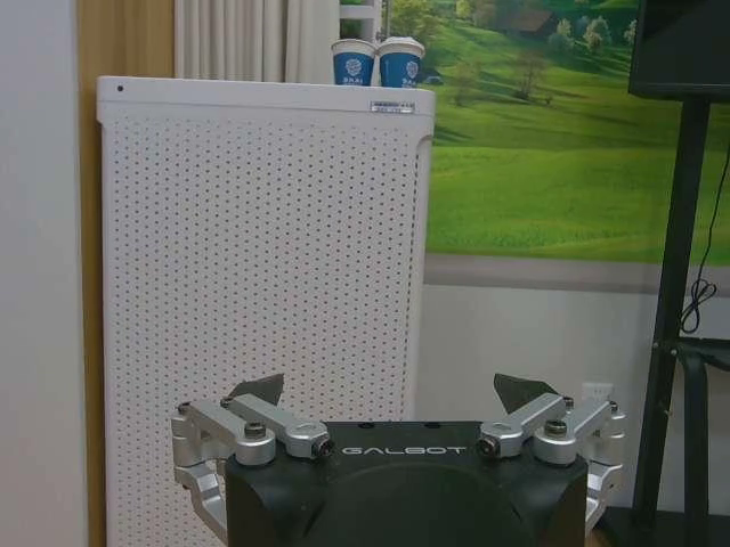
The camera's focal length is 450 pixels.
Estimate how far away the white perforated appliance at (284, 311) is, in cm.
76.7
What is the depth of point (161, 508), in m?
0.804
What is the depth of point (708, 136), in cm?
115.7
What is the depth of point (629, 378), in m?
1.240
